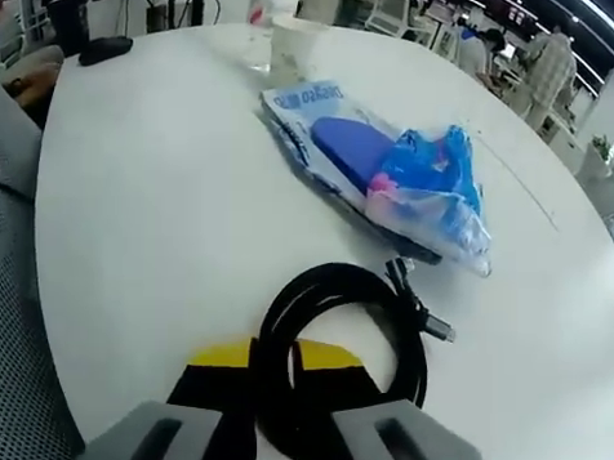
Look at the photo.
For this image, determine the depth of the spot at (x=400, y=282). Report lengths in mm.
159mm

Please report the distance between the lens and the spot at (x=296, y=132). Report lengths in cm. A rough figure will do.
23cm

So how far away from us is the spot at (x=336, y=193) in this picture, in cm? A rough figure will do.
20cm

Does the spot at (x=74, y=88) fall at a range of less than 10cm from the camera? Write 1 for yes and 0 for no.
0

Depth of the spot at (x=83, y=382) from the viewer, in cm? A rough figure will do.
9cm

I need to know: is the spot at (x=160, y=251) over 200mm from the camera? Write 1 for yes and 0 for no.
0

